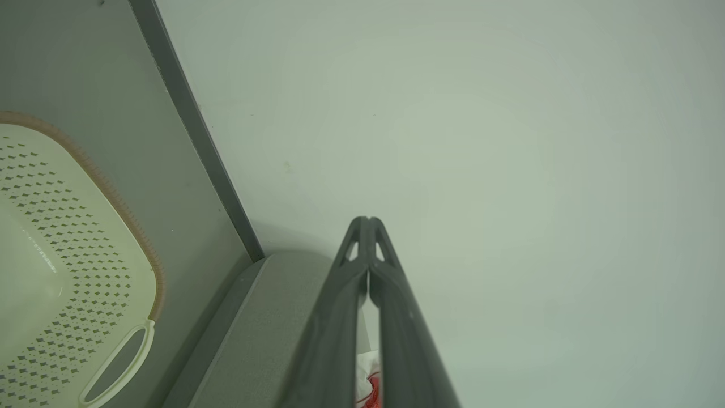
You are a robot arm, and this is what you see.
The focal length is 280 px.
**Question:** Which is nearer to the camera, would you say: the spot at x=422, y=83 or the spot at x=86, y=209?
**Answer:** The spot at x=86, y=209

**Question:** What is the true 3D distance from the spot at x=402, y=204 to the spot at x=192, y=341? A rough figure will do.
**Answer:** 58 centimetres

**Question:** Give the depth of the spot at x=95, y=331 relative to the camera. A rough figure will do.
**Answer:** 36 centimetres

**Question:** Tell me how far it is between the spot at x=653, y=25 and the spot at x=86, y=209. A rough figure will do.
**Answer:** 81 centimetres

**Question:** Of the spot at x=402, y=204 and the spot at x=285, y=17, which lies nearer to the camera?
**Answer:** The spot at x=285, y=17

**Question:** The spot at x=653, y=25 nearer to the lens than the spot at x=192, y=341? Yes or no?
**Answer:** Yes

